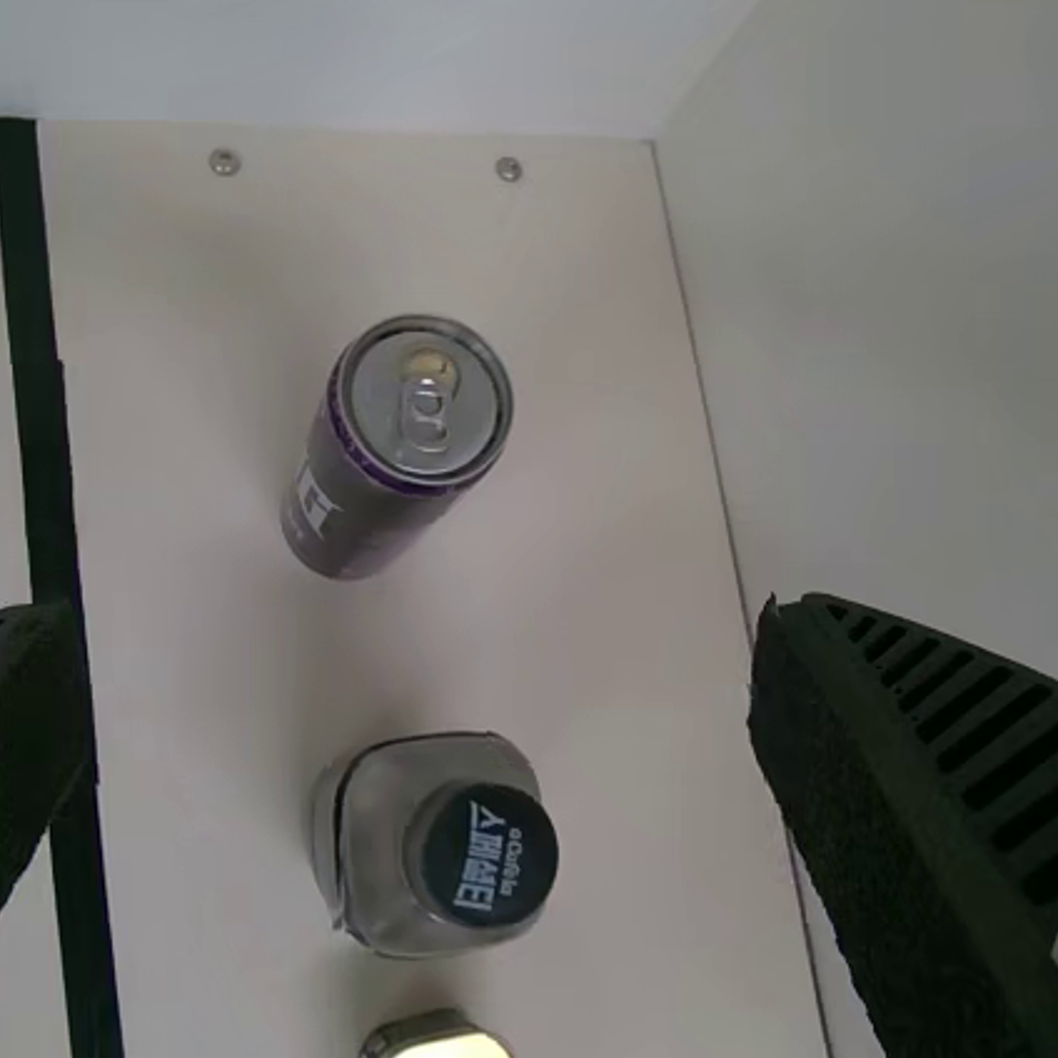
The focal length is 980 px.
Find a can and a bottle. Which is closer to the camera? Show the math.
Can: pixel (417, 407), depth: about 29.4 cm
Bottle: pixel (432, 844), depth: about 25.6 cm
Depths: 25.6 < 29.4
Answer: bottle
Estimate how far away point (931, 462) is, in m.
0.368
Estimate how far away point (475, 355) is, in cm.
30.3
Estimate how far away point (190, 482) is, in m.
0.418
